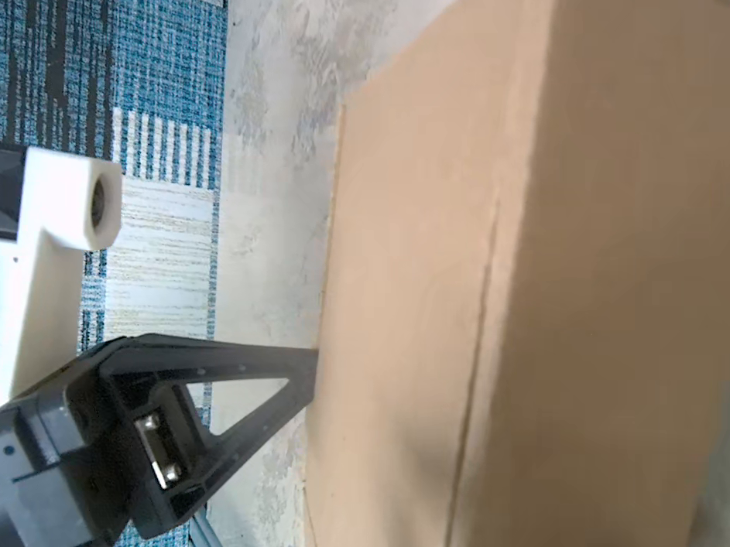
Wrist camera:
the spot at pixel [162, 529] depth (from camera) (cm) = 20.3
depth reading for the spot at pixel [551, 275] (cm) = 7.2
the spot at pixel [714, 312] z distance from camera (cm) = 7.7
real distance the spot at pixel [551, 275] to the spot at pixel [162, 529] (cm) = 19.0
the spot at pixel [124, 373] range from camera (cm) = 20.2
